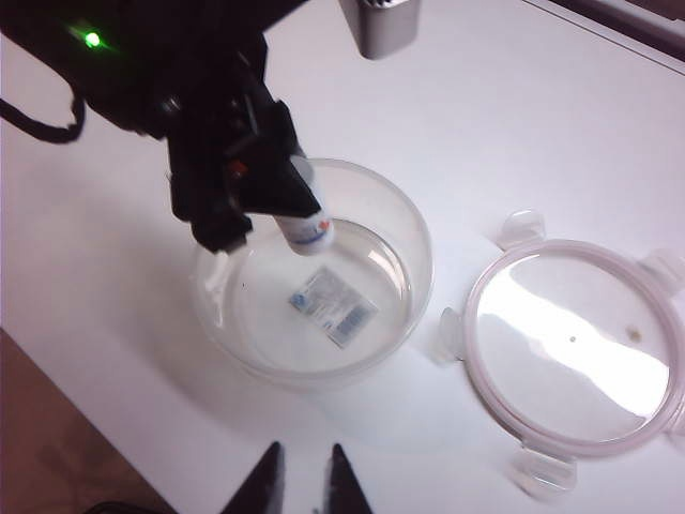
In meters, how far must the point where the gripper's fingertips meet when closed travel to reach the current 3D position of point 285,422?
0.26

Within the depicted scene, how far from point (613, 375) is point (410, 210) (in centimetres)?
18.2

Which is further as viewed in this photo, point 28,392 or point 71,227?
point 71,227

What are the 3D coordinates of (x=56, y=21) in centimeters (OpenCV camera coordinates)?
(-9.0, -7.2, 15.0)

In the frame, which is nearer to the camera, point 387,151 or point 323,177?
point 323,177

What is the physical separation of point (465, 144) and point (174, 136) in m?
0.30

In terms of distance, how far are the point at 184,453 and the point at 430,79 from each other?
0.38 metres

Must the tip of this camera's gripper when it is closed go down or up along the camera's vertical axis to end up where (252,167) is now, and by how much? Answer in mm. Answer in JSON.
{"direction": "up", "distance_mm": 71}

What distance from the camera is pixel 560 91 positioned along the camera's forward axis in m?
0.45

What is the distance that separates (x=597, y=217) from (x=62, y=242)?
0.44 metres

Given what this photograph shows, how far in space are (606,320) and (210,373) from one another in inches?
11.42

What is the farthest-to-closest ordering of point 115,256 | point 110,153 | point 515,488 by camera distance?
point 110,153 > point 115,256 > point 515,488

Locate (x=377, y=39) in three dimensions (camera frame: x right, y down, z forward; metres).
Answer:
(0.010, -0.077, 0.174)

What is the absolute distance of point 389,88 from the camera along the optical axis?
0.46 metres

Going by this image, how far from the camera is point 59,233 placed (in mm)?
411

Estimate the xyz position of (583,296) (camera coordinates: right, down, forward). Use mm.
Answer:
(175, 30, 364)

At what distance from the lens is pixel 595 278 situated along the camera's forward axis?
0.37m

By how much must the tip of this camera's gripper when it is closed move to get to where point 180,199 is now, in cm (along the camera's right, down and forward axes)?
(-5.0, -5.7, 7.4)

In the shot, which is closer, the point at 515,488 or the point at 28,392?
the point at 515,488

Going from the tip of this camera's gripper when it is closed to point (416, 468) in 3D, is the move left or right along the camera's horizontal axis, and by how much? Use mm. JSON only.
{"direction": "right", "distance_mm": 54}

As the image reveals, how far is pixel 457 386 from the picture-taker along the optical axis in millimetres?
343

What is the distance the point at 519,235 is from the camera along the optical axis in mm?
389

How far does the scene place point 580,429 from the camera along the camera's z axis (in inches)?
12.81

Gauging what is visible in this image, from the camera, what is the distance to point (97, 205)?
422 mm

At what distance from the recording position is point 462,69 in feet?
1.53

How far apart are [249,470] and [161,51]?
26.6 centimetres

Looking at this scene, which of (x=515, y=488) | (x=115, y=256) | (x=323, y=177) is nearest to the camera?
(x=515, y=488)
